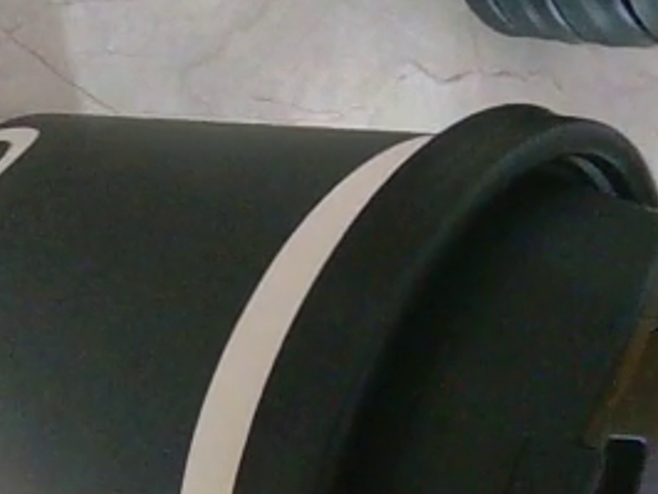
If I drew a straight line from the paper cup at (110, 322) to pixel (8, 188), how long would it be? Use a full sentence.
The vector from the paper cup at (110, 322) to pixel (8, 188) has a length of 4.1 cm.
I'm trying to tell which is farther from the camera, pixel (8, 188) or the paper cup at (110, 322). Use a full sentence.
In terms of distance to the camera, between pixel (8, 188) and the paper cup at (110, 322) the larger belongs to pixel (8, 188).
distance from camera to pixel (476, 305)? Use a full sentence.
The image puts pixel (476, 305) at a depth of 9.5 cm.
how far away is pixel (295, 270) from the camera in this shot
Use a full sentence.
The camera is separated from pixel (295, 270) by 9.6 cm.
